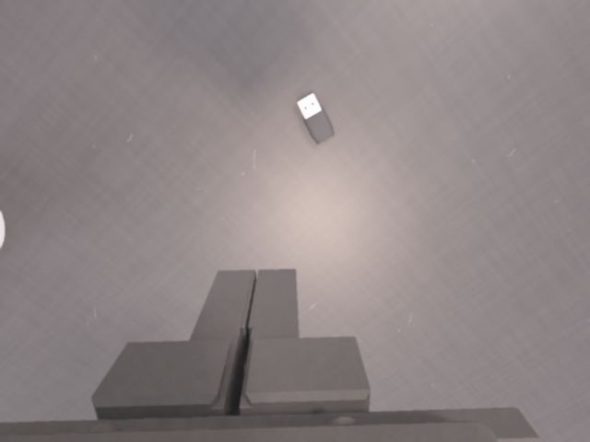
distance camera to the USB stick at [315, 120]	22.3 cm
direct distance point [121, 10]–the USB stick at [315, 120]	13.8 cm
nearer the camera, point [100, 63] or point [538, 358]	Point [100, 63]
depth reading for point [215, 95]	22.3 cm
